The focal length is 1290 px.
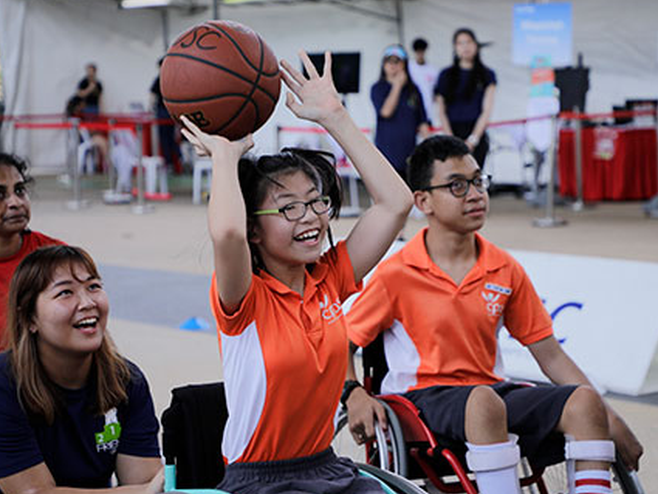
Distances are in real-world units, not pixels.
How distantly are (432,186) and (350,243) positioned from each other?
3.07 feet

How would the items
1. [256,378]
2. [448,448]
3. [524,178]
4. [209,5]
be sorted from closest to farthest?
1. [256,378]
2. [448,448]
3. [524,178]
4. [209,5]

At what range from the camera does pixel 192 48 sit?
3.36 meters

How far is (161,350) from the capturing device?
7.55 metres

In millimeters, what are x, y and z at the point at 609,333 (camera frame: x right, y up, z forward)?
(1417, -438, 6506)

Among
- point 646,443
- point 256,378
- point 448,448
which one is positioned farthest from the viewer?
point 646,443

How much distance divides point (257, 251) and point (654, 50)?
1576cm

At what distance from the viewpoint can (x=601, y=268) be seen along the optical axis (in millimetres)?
6644

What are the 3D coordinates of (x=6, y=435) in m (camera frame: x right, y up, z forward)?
(-0.79, -0.46, 3.17)

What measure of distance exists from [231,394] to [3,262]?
5.78 ft

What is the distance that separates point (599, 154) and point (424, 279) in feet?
40.8

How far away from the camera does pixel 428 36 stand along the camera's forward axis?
1984 centimetres

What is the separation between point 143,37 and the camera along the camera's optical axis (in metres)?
22.7

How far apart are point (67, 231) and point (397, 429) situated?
10.4m

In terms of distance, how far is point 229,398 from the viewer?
3.03 m

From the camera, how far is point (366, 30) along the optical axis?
20463mm

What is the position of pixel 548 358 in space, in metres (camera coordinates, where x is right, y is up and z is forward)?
(0.72, -0.36, 4.20)

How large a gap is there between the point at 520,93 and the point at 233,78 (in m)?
16.1

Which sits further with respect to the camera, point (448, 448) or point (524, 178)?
point (524, 178)

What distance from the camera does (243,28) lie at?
11.3 ft

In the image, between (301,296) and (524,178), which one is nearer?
(301,296)

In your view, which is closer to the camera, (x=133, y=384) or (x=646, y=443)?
(x=133, y=384)

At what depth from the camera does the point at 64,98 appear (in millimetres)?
21639
